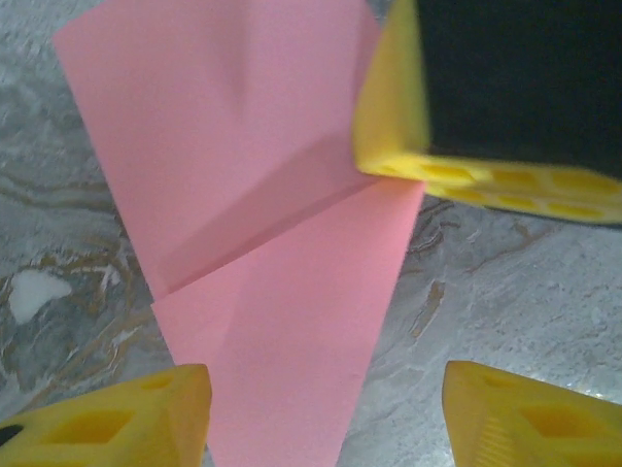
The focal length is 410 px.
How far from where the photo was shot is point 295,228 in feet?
0.350

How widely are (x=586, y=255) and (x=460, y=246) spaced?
0.055 metres

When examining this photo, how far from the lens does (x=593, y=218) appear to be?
82 mm

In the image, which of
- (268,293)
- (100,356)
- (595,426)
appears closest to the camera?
(595,426)

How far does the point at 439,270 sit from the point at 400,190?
64 mm

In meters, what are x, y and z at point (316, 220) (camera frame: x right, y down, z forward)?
(0.002, -0.004, 0.107)

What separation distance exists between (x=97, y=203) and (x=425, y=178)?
13.0 centimetres

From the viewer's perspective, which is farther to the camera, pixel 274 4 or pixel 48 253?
pixel 48 253

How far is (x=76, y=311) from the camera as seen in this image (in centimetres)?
15.0

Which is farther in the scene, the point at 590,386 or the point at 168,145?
the point at 590,386

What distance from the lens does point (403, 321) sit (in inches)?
6.13

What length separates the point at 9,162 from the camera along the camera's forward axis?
16.0cm

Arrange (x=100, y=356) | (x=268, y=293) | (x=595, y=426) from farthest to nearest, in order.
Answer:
(x=100, y=356)
(x=268, y=293)
(x=595, y=426)

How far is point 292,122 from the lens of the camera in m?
0.117

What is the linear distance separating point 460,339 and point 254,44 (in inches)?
5.04

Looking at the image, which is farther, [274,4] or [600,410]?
[274,4]

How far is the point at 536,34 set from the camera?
60 mm

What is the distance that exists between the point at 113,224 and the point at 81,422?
0.333 feet

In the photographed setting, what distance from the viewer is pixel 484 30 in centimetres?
6.5

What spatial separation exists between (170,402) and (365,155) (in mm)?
66

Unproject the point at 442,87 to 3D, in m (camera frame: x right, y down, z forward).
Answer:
(0.022, -0.025, 0.068)

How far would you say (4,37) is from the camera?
0.171m

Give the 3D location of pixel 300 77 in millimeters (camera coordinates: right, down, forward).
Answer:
(-3, -46, 121)
